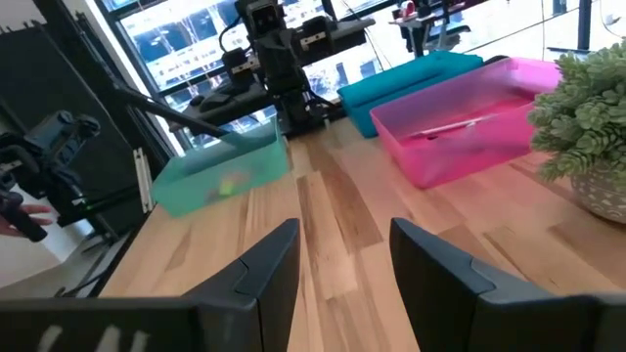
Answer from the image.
Prompt: What depth would a depth sensor at the camera report for point (x=269, y=186)? A rough figure will do.
Response: About 57 cm.

Prompt: Does point (x=89, y=214) sit beyond the 200 cm mark from the camera?
Response: no

Prompt: Camera distance of point (x=584, y=46)? A rough figure will do.
Response: That's 282 cm.

Prompt: How much further from the camera does point (x=508, y=204) appear to be than point (x=362, y=315)? A rough figure will do.
Response: Just about 5 cm.

Prompt: What is the depth value of point (x=294, y=333)? A rough figure will do.
Response: Around 29 cm.

Prompt: Estimate the camera's range to point (x=327, y=265). A rough figure will do.
Response: 35 cm or so.

